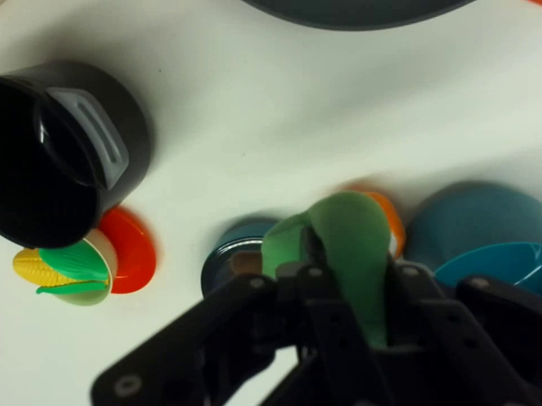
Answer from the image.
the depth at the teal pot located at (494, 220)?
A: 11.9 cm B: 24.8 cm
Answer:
B
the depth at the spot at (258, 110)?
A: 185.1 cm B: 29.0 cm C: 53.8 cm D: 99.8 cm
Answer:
B
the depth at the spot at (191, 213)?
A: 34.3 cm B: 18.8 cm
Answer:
A
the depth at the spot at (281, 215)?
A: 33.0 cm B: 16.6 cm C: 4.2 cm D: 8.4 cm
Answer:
A
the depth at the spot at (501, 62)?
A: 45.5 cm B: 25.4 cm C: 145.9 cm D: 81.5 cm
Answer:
B
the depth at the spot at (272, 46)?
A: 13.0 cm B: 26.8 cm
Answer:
B
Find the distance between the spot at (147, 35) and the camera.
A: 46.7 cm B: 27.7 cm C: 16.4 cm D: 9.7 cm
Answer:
B
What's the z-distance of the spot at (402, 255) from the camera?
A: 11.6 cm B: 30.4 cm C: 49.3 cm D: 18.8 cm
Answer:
B
